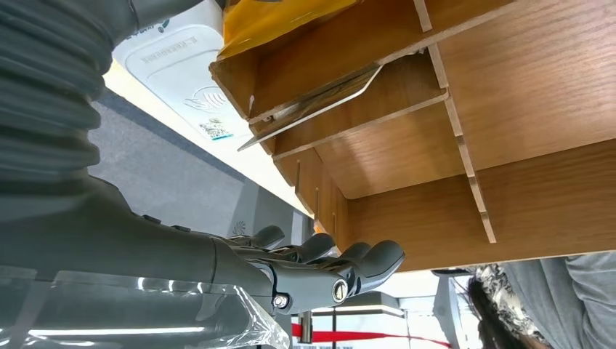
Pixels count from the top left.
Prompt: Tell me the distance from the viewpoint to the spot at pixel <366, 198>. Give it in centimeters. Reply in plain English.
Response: Relative to the camera, the spot at pixel <366, 198> sits at a depth of 26.9 centimeters.

